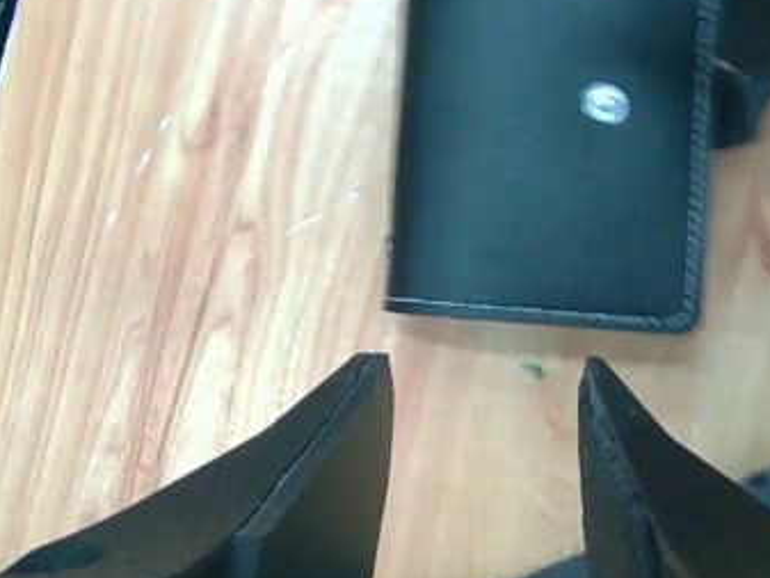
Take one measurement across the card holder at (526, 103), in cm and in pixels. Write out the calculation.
Physical size ≈ 7.3 cm
Opposite edges: (401, 95), (709, 115)
Size in the image = √((709 - 401)² + (115 - 95)²) = 309 px
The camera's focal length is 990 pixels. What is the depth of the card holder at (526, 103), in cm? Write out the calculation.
Depth = focal length × physical size / size in the image = 990 × 7.3 / 309 = 23.4 cm
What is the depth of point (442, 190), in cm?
23.1
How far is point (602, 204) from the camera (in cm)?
23.0
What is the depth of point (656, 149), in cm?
23.1
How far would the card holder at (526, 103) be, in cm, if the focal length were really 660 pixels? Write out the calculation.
Depth = focal length × physical size / size in the image = 660 × 7.3 / 309 = 15.6 cm
